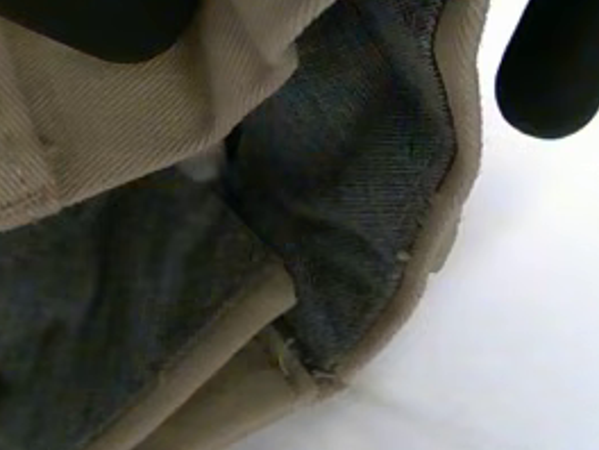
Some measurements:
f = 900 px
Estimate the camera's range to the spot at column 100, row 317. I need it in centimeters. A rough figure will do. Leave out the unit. 16
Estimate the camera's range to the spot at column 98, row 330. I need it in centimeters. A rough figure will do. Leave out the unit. 16
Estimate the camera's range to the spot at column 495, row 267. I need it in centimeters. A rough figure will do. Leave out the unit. 24
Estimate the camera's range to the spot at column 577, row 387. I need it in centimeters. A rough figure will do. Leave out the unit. 23
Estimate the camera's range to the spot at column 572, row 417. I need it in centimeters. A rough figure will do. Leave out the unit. 22
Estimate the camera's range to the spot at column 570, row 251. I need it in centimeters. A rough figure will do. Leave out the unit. 26
